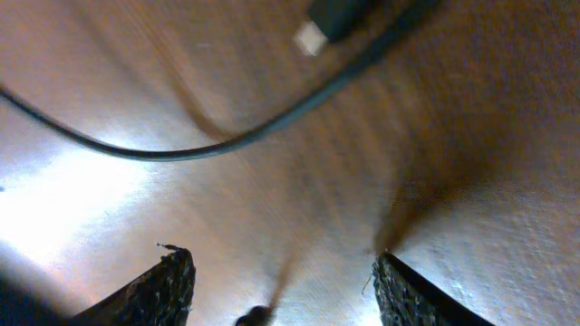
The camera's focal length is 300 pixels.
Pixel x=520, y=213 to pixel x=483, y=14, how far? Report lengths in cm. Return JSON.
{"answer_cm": 5.4}
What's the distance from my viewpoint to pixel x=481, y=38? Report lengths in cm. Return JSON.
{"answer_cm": 7.0}
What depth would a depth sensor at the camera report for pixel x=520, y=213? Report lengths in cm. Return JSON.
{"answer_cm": 8.1}
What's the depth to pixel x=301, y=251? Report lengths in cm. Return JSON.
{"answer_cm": 11.6}
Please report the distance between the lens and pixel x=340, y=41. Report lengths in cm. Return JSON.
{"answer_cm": 8.3}
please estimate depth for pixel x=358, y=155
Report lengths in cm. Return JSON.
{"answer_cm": 9.3}
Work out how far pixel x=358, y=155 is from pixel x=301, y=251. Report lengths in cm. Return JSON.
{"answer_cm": 4.7}
